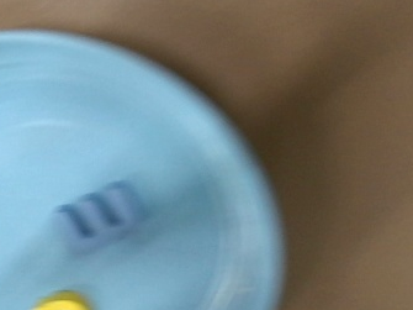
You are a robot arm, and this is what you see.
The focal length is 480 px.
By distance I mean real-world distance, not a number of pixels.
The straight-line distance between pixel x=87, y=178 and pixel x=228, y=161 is 6 cm.
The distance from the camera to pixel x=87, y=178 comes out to 21 cm.
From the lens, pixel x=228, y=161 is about 19 cm away.
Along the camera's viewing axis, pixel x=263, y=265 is 21 cm out.
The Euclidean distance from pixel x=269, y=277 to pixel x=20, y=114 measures 13 cm.
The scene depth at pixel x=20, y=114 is 20 cm.
